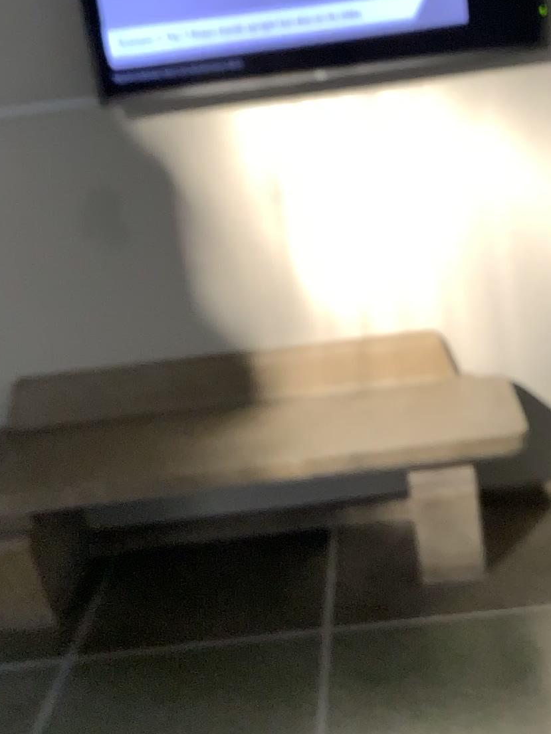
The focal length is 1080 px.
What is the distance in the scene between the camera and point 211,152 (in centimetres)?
314

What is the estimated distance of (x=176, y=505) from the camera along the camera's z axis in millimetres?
2886

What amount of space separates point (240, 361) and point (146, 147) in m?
0.70

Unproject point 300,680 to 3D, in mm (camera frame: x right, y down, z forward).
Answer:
(64, 761, 2660)

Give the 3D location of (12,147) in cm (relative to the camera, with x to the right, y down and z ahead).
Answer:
(-77, -65, 319)

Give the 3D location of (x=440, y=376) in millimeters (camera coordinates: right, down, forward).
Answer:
(501, 29, 3240)

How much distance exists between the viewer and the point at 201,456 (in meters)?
2.94

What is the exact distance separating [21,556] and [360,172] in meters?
1.53

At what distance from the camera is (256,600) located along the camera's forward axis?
3.06 metres

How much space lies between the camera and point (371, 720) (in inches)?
97.0

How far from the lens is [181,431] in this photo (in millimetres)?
3182

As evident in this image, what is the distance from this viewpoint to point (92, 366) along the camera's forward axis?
11.1ft

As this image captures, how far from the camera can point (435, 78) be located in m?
3.01

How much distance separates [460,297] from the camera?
322 cm
